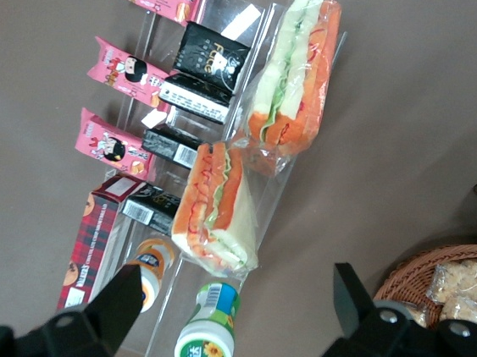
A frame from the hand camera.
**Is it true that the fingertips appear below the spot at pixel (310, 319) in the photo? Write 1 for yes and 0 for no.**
0.

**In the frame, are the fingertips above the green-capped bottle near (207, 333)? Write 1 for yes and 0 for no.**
1.

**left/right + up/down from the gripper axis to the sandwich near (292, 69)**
The gripper should go 3.2 centimeters right and 10.4 centimeters up.

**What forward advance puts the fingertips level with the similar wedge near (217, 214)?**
Approximately 10.0 centimeters.

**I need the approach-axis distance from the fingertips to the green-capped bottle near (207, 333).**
12.9 centimeters ahead.

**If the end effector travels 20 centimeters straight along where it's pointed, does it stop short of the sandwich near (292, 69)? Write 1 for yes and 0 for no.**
0

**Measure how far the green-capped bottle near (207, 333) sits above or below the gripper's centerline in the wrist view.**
Looks like 13.1 centimeters down.

